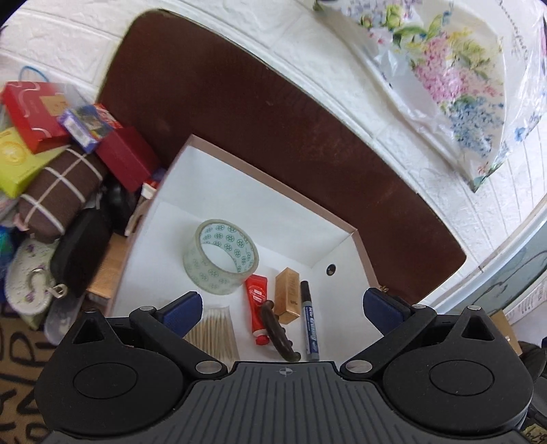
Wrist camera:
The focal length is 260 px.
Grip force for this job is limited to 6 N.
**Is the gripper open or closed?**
The gripper is open, with its two fingers apart.

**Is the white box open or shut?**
Open at the top

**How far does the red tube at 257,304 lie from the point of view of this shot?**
33.3 cm

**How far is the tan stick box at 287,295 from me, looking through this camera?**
35.0 cm

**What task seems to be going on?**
The gripper seems to be picking small items from a white box or placing them in it.

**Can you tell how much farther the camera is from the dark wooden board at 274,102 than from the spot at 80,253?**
11.3 cm

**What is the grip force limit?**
The grip force limit is 6 N.

